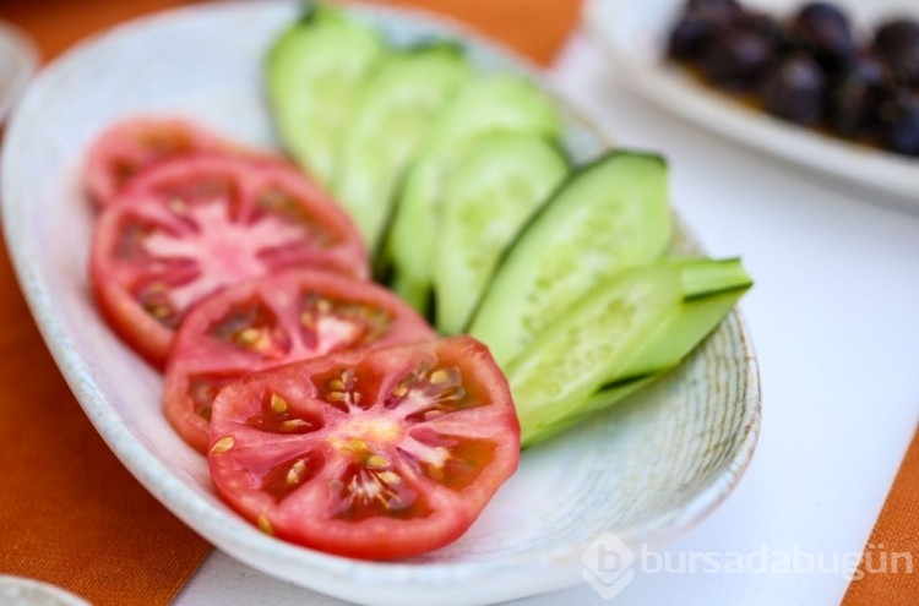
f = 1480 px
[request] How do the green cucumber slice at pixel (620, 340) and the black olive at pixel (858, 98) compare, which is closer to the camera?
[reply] The green cucumber slice.
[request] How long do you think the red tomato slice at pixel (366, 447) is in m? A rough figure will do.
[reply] About 0.06 meters.
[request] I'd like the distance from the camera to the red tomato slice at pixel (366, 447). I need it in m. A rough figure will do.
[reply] About 0.30 meters.
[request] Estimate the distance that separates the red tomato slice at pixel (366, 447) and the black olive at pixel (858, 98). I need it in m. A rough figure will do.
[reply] About 0.20 meters.
